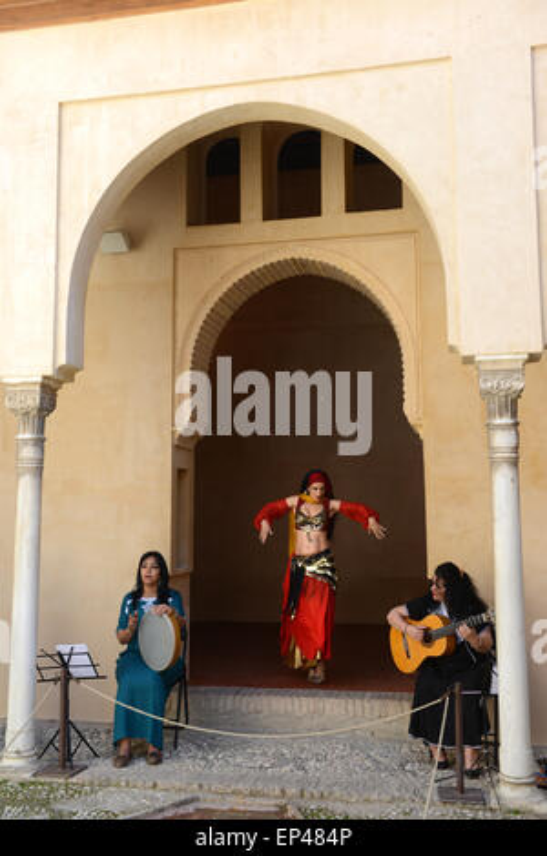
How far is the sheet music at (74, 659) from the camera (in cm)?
570.7
